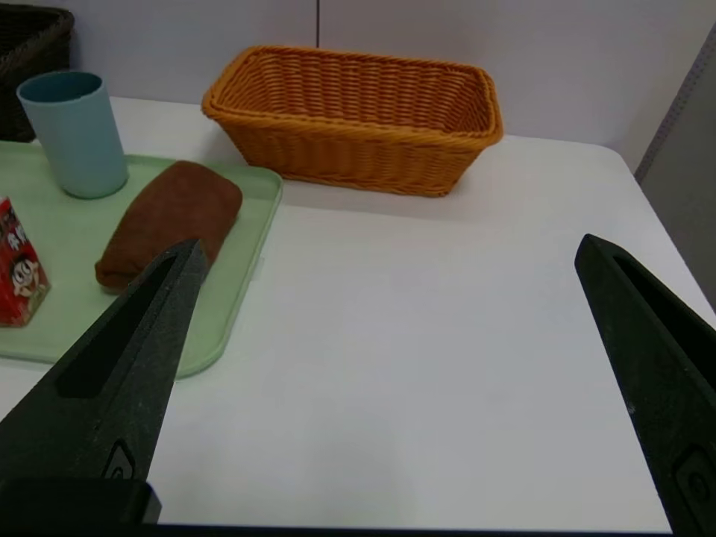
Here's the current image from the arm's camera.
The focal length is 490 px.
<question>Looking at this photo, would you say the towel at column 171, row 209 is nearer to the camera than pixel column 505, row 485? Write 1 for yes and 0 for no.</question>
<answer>0</answer>
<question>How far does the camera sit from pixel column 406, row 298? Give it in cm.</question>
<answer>41.1 cm</answer>
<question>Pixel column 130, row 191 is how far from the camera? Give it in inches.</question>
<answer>19.2 in</answer>
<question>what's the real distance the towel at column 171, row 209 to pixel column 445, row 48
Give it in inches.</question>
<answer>15.1 in</answer>
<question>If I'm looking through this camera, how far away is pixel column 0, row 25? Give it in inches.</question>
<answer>22.9 in</answer>
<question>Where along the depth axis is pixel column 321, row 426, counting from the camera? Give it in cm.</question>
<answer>32.0 cm</answer>
